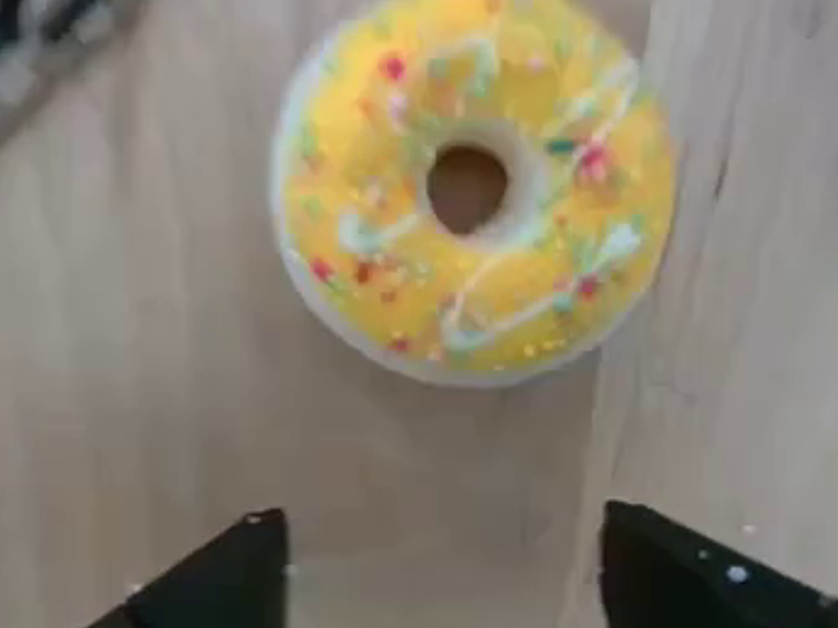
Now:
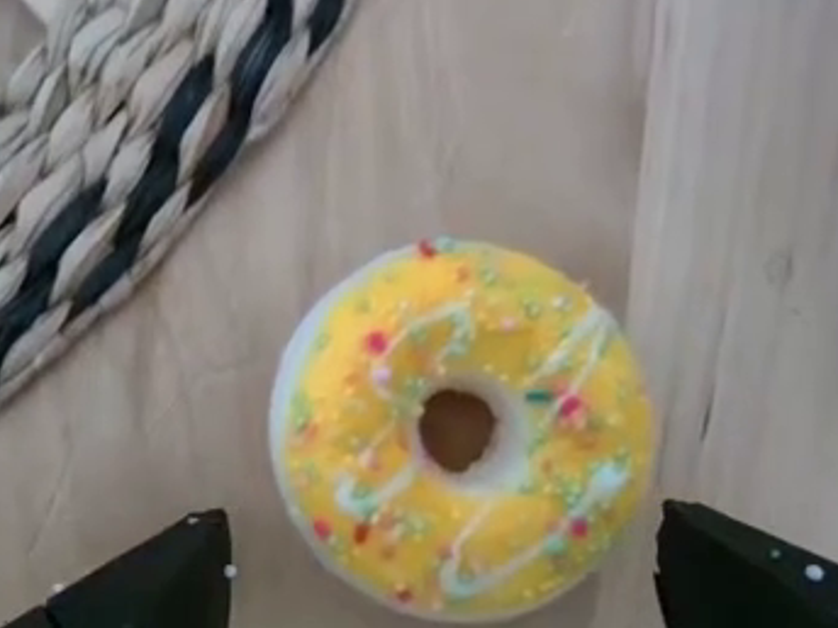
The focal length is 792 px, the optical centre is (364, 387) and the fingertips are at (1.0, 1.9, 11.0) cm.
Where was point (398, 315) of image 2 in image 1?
[419, 42]
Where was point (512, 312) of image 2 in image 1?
[541, 50]
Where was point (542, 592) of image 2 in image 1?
[544, 351]
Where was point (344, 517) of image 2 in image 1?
[346, 255]
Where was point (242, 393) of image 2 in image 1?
[234, 151]
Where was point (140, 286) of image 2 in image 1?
[121, 21]
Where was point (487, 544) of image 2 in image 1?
[492, 296]
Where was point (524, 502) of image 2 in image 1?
[535, 256]
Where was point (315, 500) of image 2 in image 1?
[316, 237]
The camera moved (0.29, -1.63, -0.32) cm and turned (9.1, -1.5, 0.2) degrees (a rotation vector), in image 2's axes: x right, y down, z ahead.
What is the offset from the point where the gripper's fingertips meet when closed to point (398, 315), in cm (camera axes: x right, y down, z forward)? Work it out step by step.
Match in image 1: (419, 42)
Lens distortion: small
Corrected for the turn = (419, 42) rotated by (-9.1, 1.5, -0.2) degrees = (435, 182)
Disparity in y = 182 - 315 = -133 px
Pixels from centre = 182 - 387 = -205 px
Depth = (focal length * move down - pixels from centre * move ahead) / disparity = (792 * (-1.63) - (-205) * (-0.32)) / (-133) = (-1290.96 - 65.6) / (-133) = -1356.56 / (-133) = 10.2 cm
Right of the camera = (x - centre x) * depth / focal length = (398 - 364) * 10.2 / 792 = 0.4 cm
Down from the camera = (y - centre y) * depth / focal length = (315 - 387) * 10.2 / 792 = -0.9 cm
From the fingertips = (right, down, depth) - fingertips = (0.4, -0.9, 10.2) - (1.0, 1.9, 11.0) = (-0.6, -2.8, -0.8) cm
Between the fingers? no
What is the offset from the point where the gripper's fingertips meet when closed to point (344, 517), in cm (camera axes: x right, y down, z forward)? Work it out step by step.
Match in image 1: (346, 255)
Lens distortion: small
Corrected for the turn = (346, 255) rotated by (-9.1, 1.5, -0.2) degrees = (367, 382)
Disparity in y = 382 - 517 = -135 px
Pixels from centre = 382 - 387 = -5 px
Depth = (focal length * move down - pixels from centre * move ahead) / disparity = (792 * (-1.63) - (-5) * (-0.32)) / (-135) = (-1290.96 - 1.6) / (-135) = -1292.56 / (-135) = 9.6 cm
Right of the camera = (x - centre x) * depth / focal length = (344 - 364) * 9.6 / 792 = -0.2 cm
Down from the camera = (y - centre y) * depth / focal length = (517 - 387) * 9.6 / 792 = 1.6 cm
From the fingertips = (right, down, depth) - fingertips = (-0.2, 1.6, 9.6) - (1.0, 1.9, 11.0) = (-1.2, -0.3, -1.4) cm
Between the fingers? yes
